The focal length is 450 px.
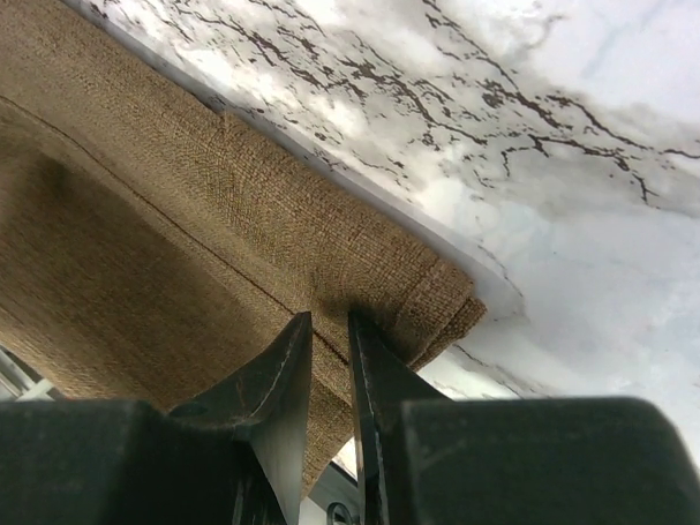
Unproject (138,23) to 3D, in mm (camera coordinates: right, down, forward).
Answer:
(-58, -66, 124)

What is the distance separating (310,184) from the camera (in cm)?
11.9

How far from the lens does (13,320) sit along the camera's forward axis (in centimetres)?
15.0

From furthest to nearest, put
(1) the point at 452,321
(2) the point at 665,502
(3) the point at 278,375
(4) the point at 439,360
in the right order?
(4) the point at 439,360
(1) the point at 452,321
(3) the point at 278,375
(2) the point at 665,502

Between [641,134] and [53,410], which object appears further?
[641,134]

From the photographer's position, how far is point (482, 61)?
7.7 centimetres

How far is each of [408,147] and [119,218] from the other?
12.6 cm

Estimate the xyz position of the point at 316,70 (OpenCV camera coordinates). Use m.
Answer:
(-0.007, -0.042, 0.099)

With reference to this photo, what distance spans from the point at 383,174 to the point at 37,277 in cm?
13.0

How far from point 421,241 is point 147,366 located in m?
0.110

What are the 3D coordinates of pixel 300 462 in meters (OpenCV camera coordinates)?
(-0.012, 0.047, 0.106)

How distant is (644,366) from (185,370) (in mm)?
141

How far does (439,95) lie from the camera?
3.35 inches

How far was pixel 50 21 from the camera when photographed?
135 millimetres

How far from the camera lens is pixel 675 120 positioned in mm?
66

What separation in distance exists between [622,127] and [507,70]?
20mm

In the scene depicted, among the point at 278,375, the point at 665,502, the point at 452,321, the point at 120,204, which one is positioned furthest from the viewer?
the point at 120,204

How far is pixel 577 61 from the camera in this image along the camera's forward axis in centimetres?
6.8

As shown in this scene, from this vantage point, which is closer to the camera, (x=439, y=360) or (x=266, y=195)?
(x=266, y=195)

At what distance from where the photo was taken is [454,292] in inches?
4.31

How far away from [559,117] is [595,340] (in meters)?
0.054

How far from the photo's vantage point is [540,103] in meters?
0.075
